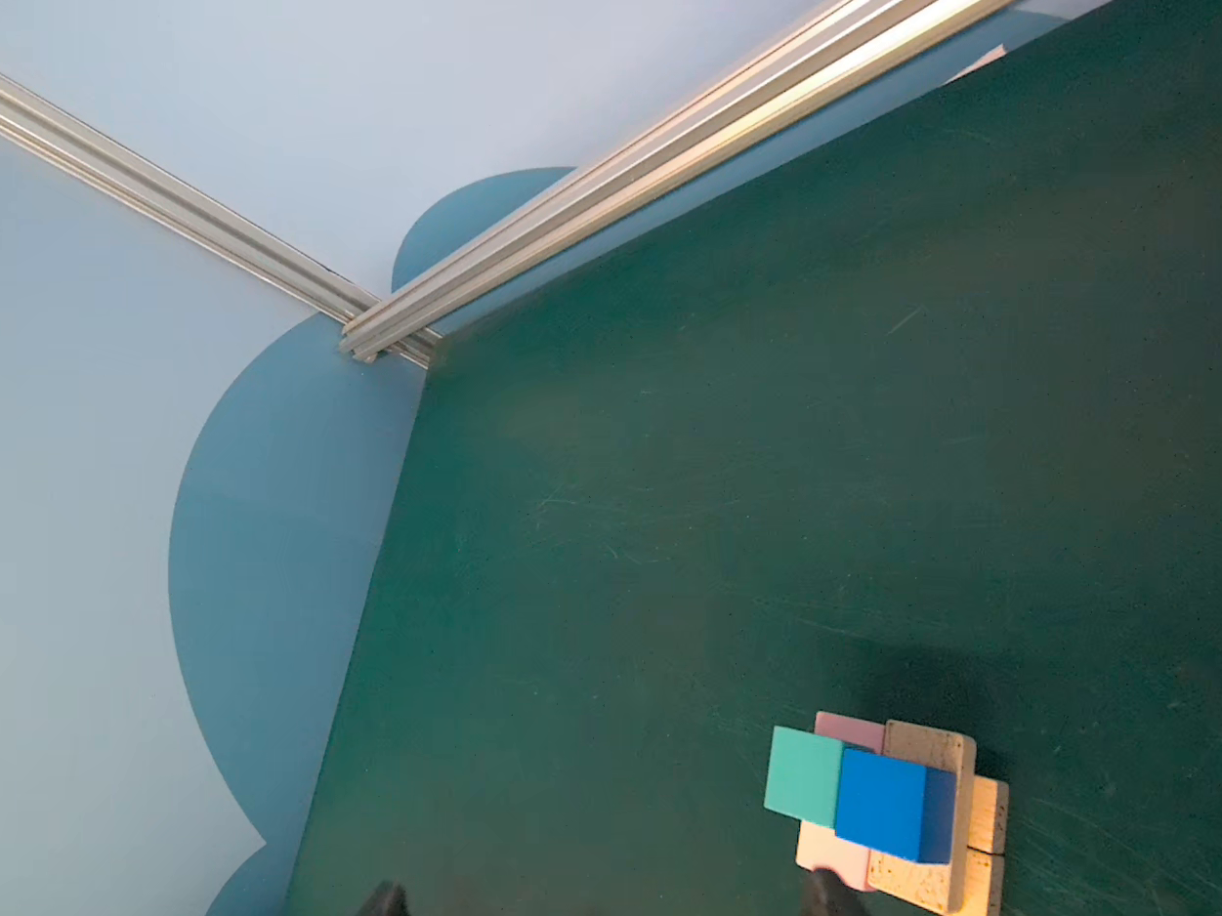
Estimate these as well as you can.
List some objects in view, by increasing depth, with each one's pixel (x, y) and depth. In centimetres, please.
blue block: [904, 810]; 22.5 cm
wooden block: [990, 803]; 24.4 cm
wooden block: [946, 751]; 24.6 cm
green block: [804, 769]; 25.4 cm
pink block: [868, 735]; 26.8 cm
pink block: [818, 847]; 27.0 cm

